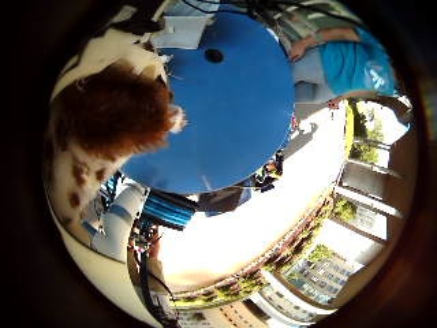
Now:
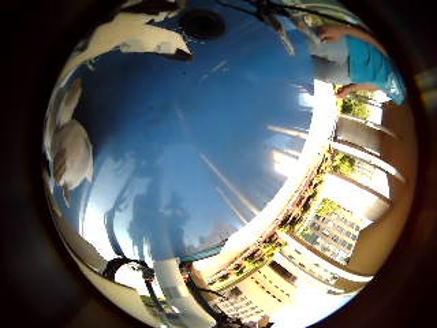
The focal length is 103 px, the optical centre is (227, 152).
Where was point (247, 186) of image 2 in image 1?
[218, 140]
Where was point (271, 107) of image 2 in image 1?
[241, 98]
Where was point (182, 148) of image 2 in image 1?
[190, 96]
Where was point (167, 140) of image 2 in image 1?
[186, 91]
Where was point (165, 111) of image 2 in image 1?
[190, 82]
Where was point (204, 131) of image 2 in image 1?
[201, 94]
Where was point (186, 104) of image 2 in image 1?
[198, 83]
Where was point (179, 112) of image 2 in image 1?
[195, 84]
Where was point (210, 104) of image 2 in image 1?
[207, 86]
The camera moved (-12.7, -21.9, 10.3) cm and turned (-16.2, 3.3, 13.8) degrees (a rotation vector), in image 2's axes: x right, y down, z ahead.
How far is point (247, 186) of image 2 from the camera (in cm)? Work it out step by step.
In image 1: (218, 140)
Lens distortion: small
With the camera's turn undone = (218, 140) rotated by (16.2, -3.3, -13.8) degrees = (205, 112)
Disparity in y = 112 − 186 = -74 px
Pixels from centre = 112 − 152 = -40 px
Depth = (focal length × move down − pixels from centre × move ahead) ÷ disparity = (103 × (-21.9) − (-40) × 10.3) ÷ (-74) = (-2255.7 − (-412)) ÷ (-74) = -1843.7 ÷ (-74) = 24.9 cm
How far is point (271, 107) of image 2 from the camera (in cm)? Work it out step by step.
In image 1: (241, 98)
Lens distortion: too large to triangulate
Depth ≈ 20.5 cm
